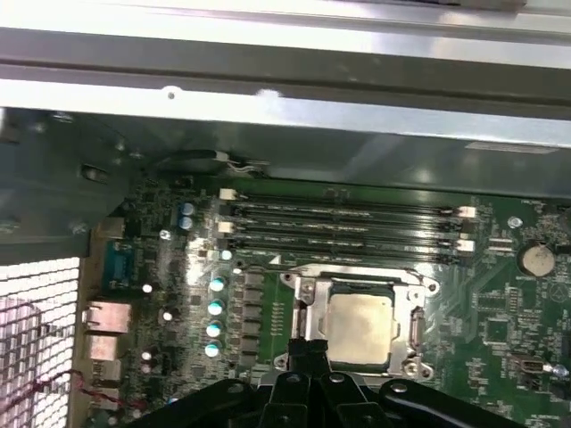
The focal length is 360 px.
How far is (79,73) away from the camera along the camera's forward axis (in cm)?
8.4

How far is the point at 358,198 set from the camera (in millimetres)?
230

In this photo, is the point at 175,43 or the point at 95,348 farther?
the point at 95,348

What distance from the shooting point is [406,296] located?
8.79 inches

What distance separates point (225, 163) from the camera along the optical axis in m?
0.199

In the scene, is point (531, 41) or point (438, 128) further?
point (531, 41)

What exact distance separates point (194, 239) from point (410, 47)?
0.211 meters

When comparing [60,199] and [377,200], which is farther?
[377,200]

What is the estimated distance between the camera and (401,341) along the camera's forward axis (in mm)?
222

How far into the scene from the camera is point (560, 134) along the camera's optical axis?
83mm

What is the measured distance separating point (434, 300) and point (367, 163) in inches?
4.39

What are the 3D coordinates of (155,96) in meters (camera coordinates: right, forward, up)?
(-0.030, 0.084, 0.029)

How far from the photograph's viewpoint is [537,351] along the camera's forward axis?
0.751 ft

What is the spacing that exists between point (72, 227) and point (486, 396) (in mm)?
263

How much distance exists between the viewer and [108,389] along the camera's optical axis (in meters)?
0.213

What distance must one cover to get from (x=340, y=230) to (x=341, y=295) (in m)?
0.041

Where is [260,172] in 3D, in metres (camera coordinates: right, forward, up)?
(-0.014, 0.215, 0.027)
